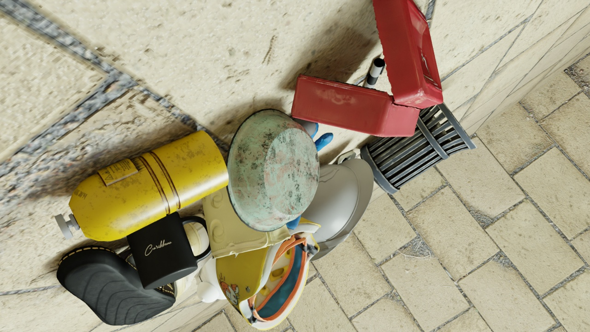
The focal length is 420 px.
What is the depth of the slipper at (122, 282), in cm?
65.7
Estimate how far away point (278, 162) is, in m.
0.513
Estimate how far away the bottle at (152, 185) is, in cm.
43.7
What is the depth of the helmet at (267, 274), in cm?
79.4
